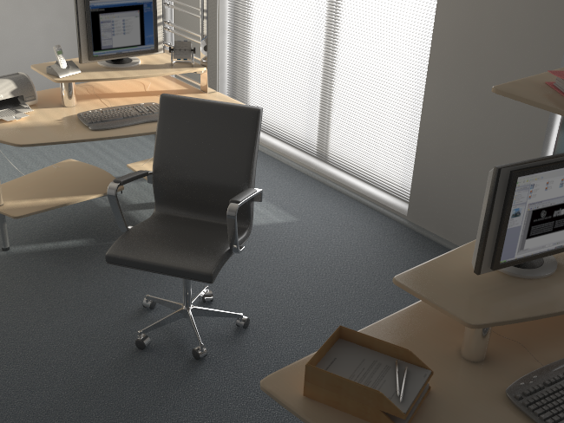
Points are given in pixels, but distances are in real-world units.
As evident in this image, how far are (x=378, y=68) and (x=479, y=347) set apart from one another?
8.87 feet

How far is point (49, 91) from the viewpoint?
4482 mm

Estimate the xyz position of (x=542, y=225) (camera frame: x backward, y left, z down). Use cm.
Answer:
(-249, -85, 5)

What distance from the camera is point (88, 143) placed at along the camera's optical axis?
5.71m

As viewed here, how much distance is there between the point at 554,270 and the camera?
8.47 feet

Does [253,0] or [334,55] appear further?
[253,0]

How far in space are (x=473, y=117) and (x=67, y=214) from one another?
8.07 ft

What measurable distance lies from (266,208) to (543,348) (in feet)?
8.67

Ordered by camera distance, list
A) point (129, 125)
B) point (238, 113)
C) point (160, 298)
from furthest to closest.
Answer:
point (129, 125) → point (160, 298) → point (238, 113)

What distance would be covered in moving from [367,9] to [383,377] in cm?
301

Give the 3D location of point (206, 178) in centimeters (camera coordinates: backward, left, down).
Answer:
(-354, 34, -15)

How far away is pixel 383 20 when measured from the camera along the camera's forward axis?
15.1ft

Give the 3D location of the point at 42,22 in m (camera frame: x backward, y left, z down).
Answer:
(-5.74, 1.76, -1.39)

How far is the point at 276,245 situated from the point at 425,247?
0.88 meters

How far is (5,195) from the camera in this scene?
427 cm

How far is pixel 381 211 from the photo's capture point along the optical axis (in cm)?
490

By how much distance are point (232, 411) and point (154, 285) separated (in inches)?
41.4

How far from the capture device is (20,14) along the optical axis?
18.4 feet

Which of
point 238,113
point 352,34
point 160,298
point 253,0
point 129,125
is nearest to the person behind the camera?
point 238,113

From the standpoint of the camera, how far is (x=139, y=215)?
15.5 feet

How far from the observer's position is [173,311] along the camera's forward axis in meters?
3.83

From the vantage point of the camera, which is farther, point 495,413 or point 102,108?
point 102,108

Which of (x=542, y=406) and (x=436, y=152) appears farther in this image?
(x=436, y=152)
